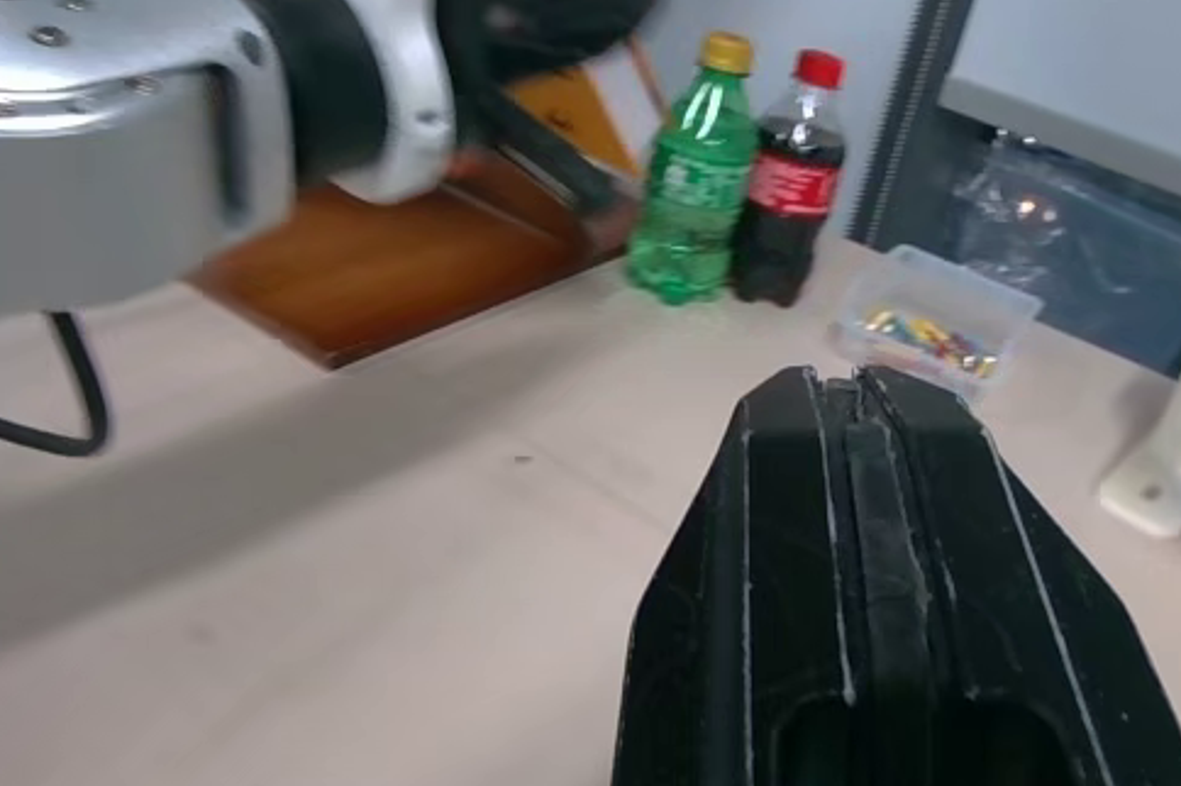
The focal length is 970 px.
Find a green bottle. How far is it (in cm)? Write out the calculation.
Pixel: (691, 167)
Edge pixels: (668, 304), (728, 32)
Size in the image = √((728 − 668)² + (304 − 32)²) = 279 px
Physical size ≈ 16.4 cm
Distance from the camera = focal length × physical size / size in the image = 970 × 16.4 / 279 = 57.0 cm
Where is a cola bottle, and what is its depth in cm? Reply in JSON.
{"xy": [796, 181], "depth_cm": 58.1}
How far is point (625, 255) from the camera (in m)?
0.64
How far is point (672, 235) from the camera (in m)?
0.57
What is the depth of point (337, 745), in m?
0.28
